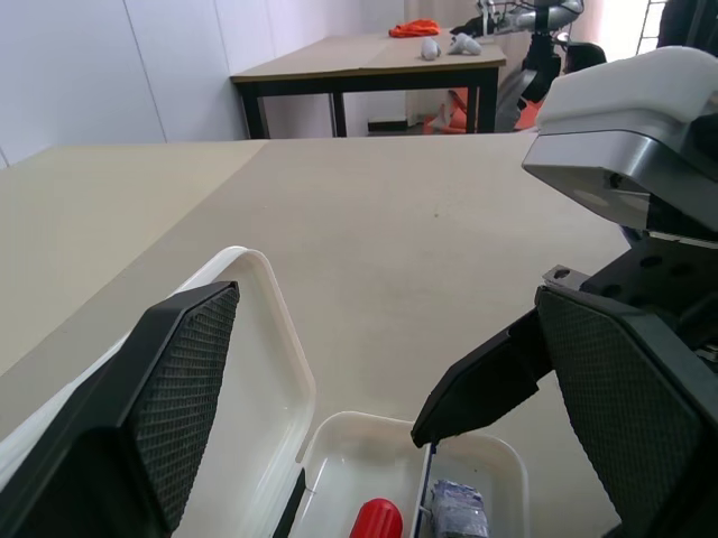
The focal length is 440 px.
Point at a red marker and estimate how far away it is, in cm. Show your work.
Pixel: (379, 516)
Endpoints: (357, 518), (401, 518)
Span in pixels = 401 - 357 = 44 px
True span ≈ 1.6 cm
Distance = focal length × true span / span in pixels = 440 × 1.6 / 44 = 16.0 cm
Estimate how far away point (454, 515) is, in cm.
16.2
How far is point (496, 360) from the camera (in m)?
0.156
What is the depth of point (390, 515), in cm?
16.2
